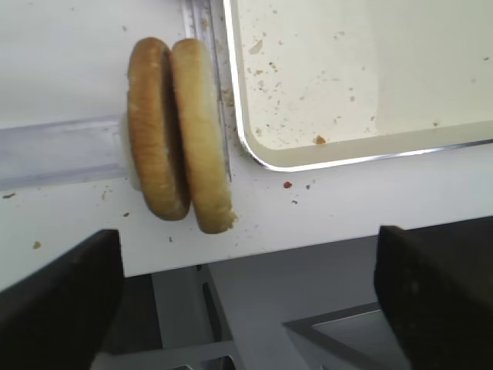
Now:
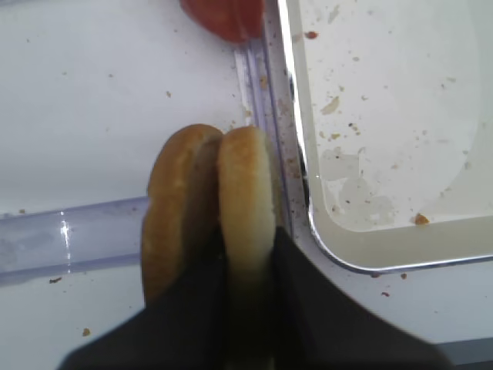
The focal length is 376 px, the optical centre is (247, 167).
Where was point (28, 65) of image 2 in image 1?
out of view
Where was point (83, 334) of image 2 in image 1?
[34, 247]
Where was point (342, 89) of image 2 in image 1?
[264, 34]
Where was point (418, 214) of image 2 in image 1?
[318, 136]
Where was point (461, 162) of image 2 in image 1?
[348, 96]
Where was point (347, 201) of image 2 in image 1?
[267, 125]
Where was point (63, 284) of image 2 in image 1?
[17, 199]
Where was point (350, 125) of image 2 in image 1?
[270, 63]
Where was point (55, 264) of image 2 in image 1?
[10, 178]
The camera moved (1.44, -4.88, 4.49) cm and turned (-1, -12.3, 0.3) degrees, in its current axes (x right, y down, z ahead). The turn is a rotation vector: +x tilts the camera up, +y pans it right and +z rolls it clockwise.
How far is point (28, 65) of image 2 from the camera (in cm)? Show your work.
Match in image 1: out of view, so can't triangulate
Depth by eye ≈ 18.3 cm
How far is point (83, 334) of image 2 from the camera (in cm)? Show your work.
Match in image 1: (34, 247)
Lens distortion: small
With the camera's turn undone = (34, 247) rotated by (1, 12.3, -0.3) degrees = (131, 234)
Disparity in y = 234 - 334 = -100 px
Pixels from centre = 234 - 167 = 67 px
Depth = (focal length * move down - pixels from centre * move ahead) / disparity = (376 * (-4.88) - 67 * 4.49) / (-100) = (-1834.88 - 300.83) / (-100) = -2135.71 / (-100) = 21.4 cm
